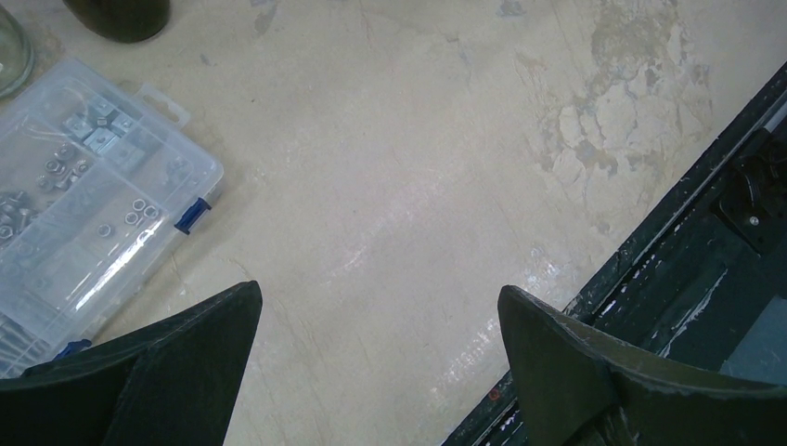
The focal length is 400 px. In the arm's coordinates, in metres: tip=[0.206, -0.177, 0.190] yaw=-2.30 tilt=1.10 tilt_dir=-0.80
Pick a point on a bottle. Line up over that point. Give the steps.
Bottle: at (126, 20)
Where the gripper would land: (353, 310)
Offset right in the image ≈ -0.188 m
Offset up in the image ≈ 0.216 m
Image right, in the arm's axes = (cos(yaw), sin(yaw)) = (cos(-2.30), sin(-2.30)) = (-0.666, -0.746)
Image up, in the arm's axes = (-sin(yaw), cos(yaw)) = (0.746, -0.666)
Move = offset right × image right + offset up × image up = -0.188 × (-0.666, -0.746) + 0.216 × (0.746, -0.666) = (0.286, -0.004) m
Goal = tip + move = (0.206, -0.177) + (0.286, -0.004) = (0.492, -0.181) m
Length of the move = √(0.286² + (-0.004)²) = 0.286 m
Lined up before the move (within 0.02 m)? 0.286 ≥ 0.02, so no
